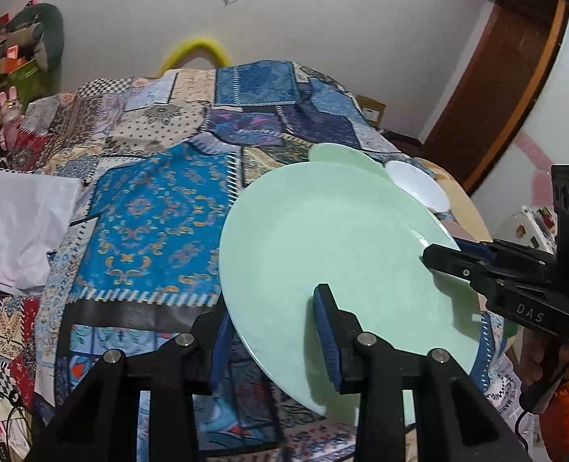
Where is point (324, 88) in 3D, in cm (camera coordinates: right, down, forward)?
(13.4, -47.0, 72.1)

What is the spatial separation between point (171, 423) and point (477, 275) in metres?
0.18

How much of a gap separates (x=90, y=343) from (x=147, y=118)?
0.48m

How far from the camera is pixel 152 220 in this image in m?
0.27

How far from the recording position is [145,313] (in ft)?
0.66

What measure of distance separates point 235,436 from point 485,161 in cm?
158.8

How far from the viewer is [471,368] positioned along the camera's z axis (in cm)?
11.1

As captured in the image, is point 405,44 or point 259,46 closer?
point 259,46

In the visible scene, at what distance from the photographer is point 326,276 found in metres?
0.14

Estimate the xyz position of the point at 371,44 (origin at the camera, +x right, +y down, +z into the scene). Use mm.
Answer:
(620, -1306, 1319)

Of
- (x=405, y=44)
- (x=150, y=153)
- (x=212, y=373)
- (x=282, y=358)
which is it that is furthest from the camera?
(x=405, y=44)

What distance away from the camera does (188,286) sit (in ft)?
0.77

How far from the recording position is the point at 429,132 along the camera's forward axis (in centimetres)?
204.7

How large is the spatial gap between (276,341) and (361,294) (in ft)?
0.20

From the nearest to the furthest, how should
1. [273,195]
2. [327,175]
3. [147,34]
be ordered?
1. [273,195]
2. [327,175]
3. [147,34]

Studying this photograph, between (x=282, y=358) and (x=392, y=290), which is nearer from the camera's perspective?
(x=282, y=358)

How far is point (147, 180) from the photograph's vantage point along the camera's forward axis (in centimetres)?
29.7

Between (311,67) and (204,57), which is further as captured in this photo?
(311,67)

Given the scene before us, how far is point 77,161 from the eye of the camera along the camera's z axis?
452 millimetres

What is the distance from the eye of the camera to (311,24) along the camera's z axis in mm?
1151

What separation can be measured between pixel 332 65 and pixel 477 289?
1767mm

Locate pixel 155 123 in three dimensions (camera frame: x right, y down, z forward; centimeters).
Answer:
(-28.5, -24.0, 46.7)

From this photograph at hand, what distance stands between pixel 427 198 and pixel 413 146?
7.255 feet
